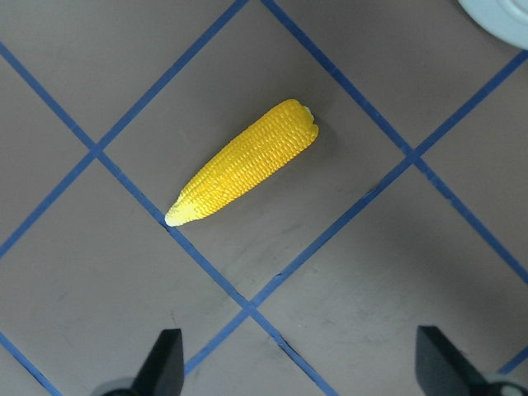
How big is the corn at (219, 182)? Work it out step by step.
True size ≈ 18.1 cm
Edge pixels: (167, 223), (309, 112)
Size in pixels = √((309 - 167)² + (223 - 112)²) = 180 px
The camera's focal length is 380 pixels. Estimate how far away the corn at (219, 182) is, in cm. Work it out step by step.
Depth = focal length × true size / size in pixels = 380 × 18.1 / 180 = 38.2 cm
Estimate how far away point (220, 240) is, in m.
0.412
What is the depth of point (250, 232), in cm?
40.9
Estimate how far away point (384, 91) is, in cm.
38.8
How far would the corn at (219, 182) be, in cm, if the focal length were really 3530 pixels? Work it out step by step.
Depth = focal length × true size / size in pixels = 3530 × 18.1 / 180 = 355.0 cm
